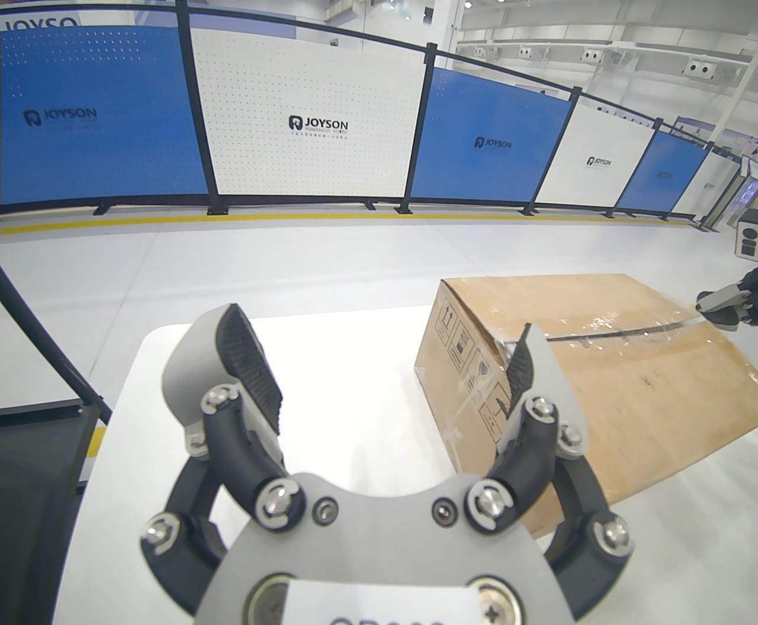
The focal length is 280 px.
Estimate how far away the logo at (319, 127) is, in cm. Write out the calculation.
Physical span ≈ 40.7 cm
Edge pixels: (288, 124), (347, 130)
Span in pixels = √((347 − 288)² + (130 − 124)²) = 59 px
Distance from the camera = focal length × physical span ÷ span in pixels = 280 × 40.7 ÷ 59 = 193.2 cm
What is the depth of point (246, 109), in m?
1.73
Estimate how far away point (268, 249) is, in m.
1.77
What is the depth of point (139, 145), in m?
1.64
